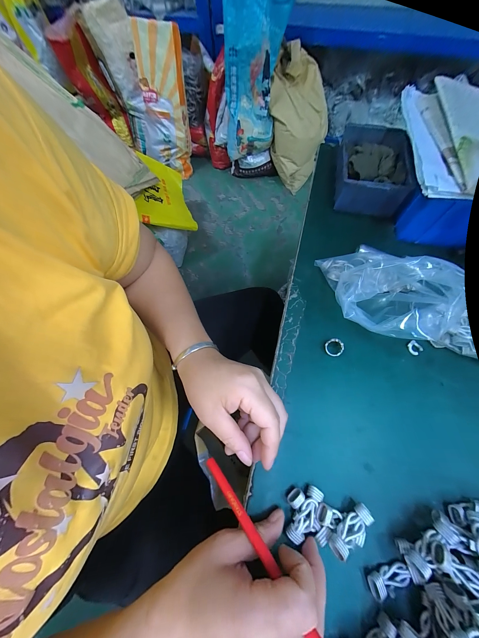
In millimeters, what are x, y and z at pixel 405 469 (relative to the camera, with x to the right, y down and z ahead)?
(165, 150, 216)

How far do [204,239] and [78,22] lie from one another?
194.6 centimetres

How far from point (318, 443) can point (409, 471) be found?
0.090 metres

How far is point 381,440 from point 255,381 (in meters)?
0.156

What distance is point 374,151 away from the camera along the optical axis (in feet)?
1.057

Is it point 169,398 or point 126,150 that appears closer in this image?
point 169,398

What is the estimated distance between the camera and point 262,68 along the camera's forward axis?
36.22 inches

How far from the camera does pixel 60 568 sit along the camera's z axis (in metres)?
0.144

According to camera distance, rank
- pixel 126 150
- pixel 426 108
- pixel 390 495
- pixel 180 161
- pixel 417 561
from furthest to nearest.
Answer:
1. pixel 180 161
2. pixel 126 150
3. pixel 426 108
4. pixel 390 495
5. pixel 417 561

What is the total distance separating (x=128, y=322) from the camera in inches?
7.29

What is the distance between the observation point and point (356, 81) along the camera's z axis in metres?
1.055

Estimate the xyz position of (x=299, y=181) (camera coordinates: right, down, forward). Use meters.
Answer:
(0.367, -0.850, 1.335)

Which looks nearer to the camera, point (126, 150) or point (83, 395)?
point (83, 395)

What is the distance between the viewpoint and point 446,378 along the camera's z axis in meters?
0.249

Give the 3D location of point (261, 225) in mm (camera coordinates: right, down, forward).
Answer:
(136, -567, 1317)

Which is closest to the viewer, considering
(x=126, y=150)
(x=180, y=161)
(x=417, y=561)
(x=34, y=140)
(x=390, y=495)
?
(x=34, y=140)

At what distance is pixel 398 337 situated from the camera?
10.32 inches

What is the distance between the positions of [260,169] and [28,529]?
1.702 meters

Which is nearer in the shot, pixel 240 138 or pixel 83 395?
pixel 83 395

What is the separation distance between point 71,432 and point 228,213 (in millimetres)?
1481

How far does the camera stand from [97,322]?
0.522 feet

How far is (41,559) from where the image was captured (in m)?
0.133

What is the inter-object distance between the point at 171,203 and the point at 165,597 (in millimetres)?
1271
